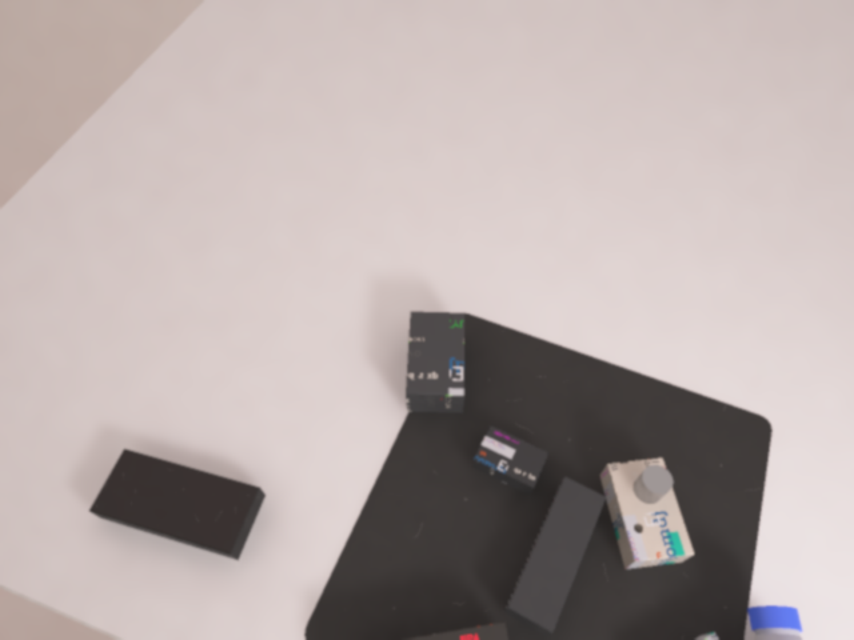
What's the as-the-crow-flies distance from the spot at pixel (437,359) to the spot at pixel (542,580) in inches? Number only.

7.3

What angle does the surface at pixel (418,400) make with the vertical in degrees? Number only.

1

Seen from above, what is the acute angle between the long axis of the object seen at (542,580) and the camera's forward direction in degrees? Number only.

29

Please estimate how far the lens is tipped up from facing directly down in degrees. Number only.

33

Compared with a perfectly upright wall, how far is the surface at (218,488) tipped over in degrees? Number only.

90

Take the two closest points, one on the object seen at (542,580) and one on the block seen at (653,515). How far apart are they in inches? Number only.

0.3

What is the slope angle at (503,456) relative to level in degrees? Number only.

0

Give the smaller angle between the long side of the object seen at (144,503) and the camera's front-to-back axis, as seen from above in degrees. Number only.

74

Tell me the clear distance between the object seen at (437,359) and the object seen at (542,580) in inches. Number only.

3.8

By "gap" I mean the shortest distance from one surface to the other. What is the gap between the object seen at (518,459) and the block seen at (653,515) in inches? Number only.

1.7

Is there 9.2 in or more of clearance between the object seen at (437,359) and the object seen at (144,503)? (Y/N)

N

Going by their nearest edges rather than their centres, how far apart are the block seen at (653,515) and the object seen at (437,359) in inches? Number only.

4.8

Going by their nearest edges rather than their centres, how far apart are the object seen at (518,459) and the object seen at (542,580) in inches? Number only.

0.7

